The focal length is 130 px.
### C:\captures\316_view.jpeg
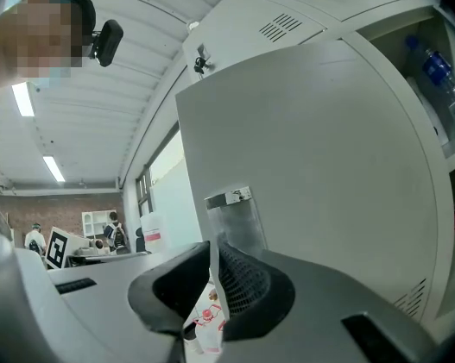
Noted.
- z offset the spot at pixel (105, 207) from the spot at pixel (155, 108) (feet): 5
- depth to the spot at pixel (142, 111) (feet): 5
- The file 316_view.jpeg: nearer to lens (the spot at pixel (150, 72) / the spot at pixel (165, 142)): spot at pixel (150, 72)
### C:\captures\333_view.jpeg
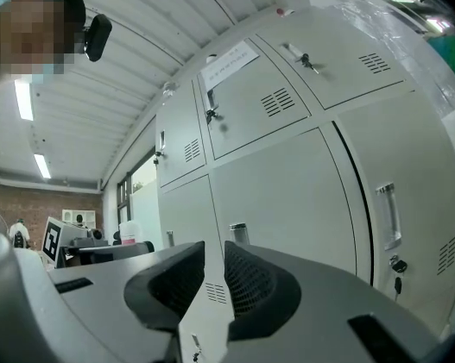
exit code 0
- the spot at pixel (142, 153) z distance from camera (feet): 7
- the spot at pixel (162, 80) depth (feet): 4
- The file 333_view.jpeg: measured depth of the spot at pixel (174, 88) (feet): 2
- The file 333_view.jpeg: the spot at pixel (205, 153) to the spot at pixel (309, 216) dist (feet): 1
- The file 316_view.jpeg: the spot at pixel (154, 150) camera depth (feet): 8
